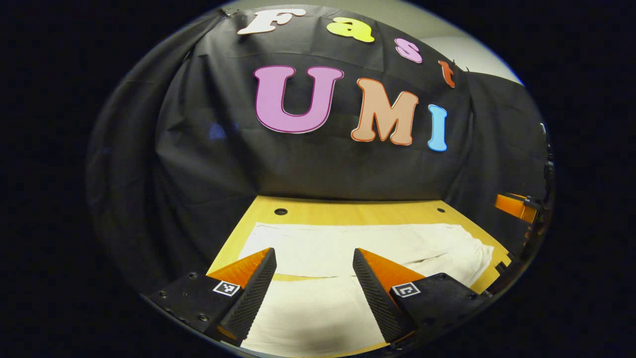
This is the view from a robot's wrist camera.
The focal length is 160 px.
estimated 3D distance, the spot at (269, 244) to the spot at (301, 296) (millimeters) ... 196
estimated 3D distance, the spot at (287, 123) to the spot at (307, 192) (millimeters) ... 326
estimated 3D distance, the spot at (264, 69) to the spot at (389, 168) (millimeters) ... 680
